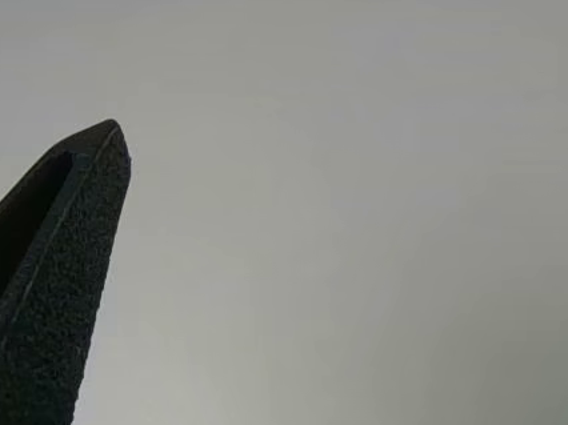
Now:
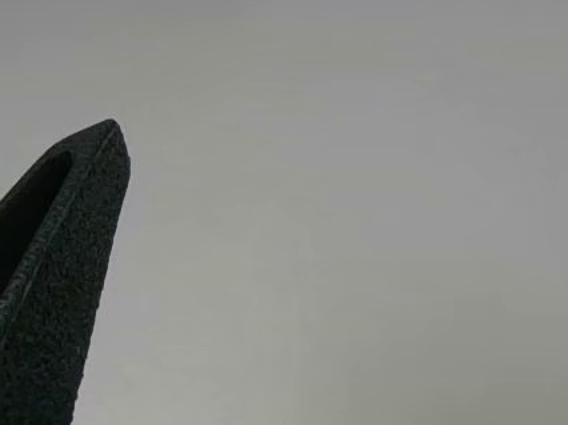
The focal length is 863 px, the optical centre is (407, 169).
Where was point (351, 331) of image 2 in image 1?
[310, 306]
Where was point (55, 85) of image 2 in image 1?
[5, 49]
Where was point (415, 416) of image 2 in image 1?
[372, 388]
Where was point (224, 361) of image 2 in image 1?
[192, 340]
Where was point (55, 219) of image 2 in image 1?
on the gripper
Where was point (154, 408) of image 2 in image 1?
[129, 388]
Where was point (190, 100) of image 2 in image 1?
[143, 63]
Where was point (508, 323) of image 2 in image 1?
[457, 294]
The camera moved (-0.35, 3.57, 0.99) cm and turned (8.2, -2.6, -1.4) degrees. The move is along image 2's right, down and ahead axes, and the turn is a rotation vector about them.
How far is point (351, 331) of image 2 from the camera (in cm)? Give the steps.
Same point in image 1: (310, 306)
Lens distortion: small
Without the rotation = (310, 306) rotated by (-8.2, 2.6, 1.4) degrees = (342, 434)
Shift in y = 434 - 331 = 103 px
Pixels from centre = 434 - 169 = 265 px
Depth = (focal length * move down - pixels from centre * move ahead) / shift = (863 * 3.57 - 265 * 0.99) / 103 = (3080.91 - 262.35) / 103 = 2818.56 / 103 = 27.4 cm
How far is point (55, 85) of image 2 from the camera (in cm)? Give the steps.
Same point in image 1: (5, 49)
Lens distortion: small
Without the rotation = (5, 49) rotated by (-8.2, 2.6, 1.4) degrees = (57, 165)
Shift in y = 165 - 85 = 80 px
Pixels from centre = 165 - 169 = -4 px
Depth = (focal length * move down - pixels from centre * move ahead) / shift = (863 * 3.57 - (-4) * 0.99) / 80 = (3080.91 - (-3.96)) / 80 = 3084.87 / 80 = 38.6 cm
